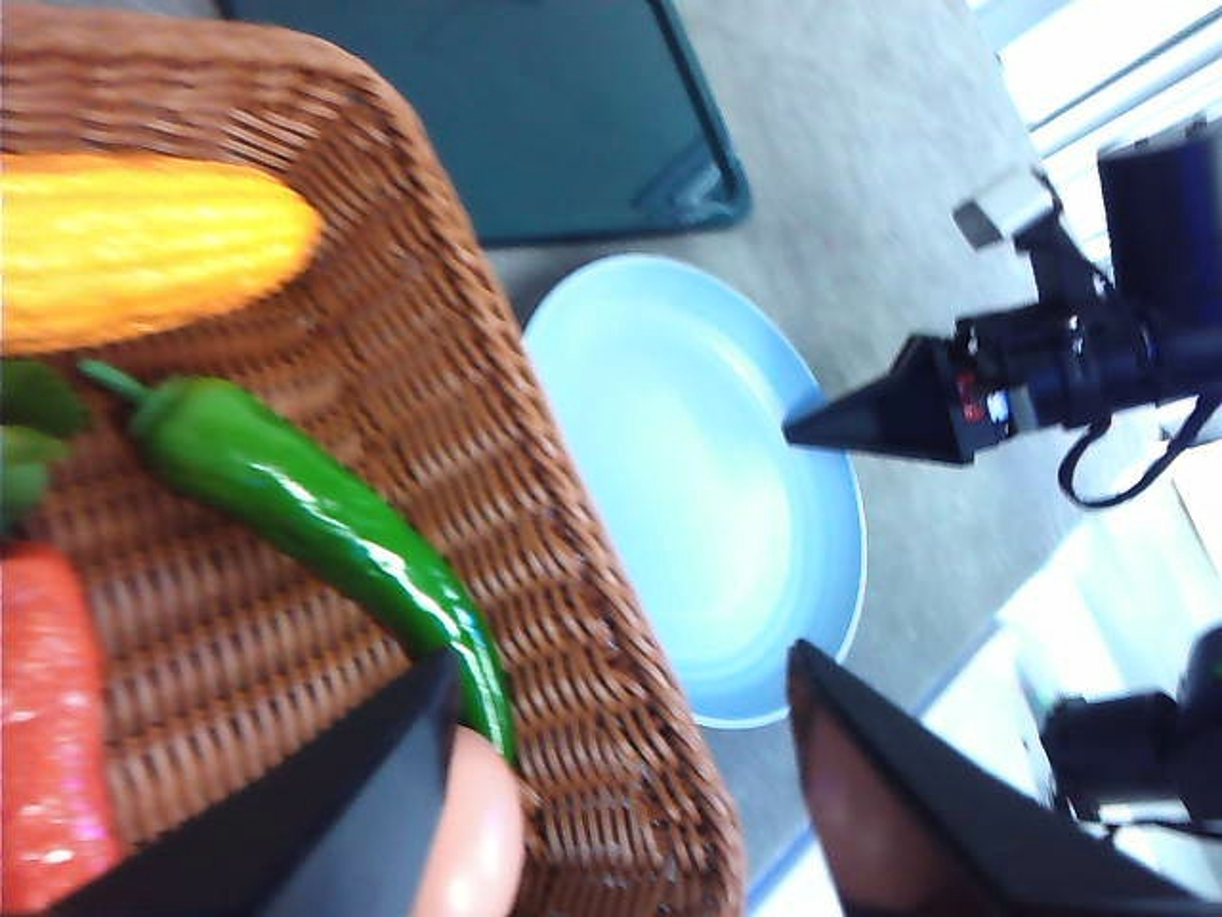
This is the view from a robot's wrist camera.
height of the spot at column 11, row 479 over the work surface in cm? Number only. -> 5.0
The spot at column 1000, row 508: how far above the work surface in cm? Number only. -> 0.0
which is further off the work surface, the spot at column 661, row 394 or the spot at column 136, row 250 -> spot at column 136, row 250
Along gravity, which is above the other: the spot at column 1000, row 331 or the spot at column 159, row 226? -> spot at column 1000, row 331
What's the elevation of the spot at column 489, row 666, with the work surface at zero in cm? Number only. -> 3.1
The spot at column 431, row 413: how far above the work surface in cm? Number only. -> 3.1
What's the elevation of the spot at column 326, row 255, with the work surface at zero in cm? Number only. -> 1.9
